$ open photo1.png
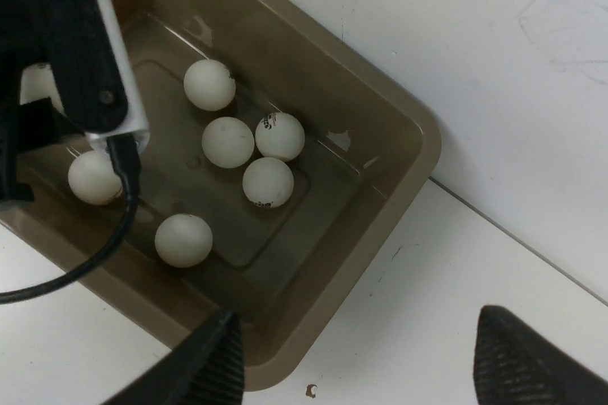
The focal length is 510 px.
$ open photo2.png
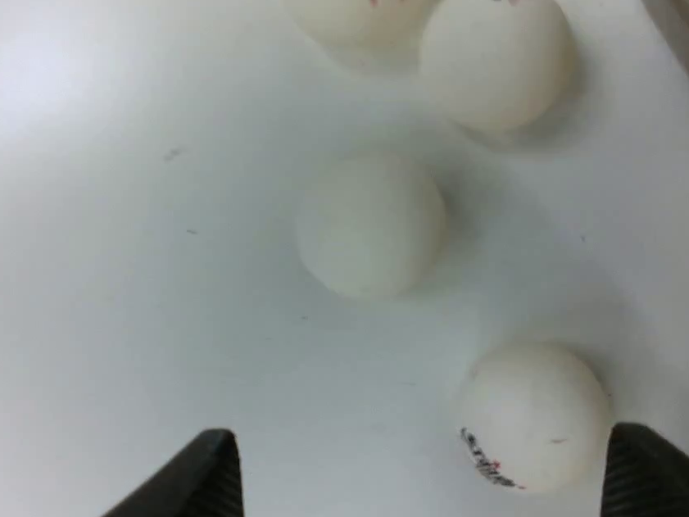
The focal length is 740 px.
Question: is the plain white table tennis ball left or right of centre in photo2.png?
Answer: right

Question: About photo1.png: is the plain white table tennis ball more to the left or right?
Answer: left

